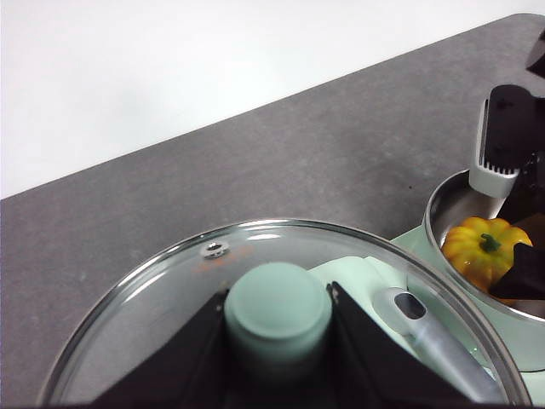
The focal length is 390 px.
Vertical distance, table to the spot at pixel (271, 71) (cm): 5.5
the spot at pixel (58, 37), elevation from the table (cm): 18.9
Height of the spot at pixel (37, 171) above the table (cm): 2.2
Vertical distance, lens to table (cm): 39.3
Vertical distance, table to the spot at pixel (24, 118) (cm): 10.5
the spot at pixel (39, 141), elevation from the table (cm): 6.6
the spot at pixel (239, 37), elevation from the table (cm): 12.5
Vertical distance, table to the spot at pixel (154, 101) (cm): 7.0
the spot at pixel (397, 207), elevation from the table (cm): 0.0
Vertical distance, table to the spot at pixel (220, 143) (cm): 0.0
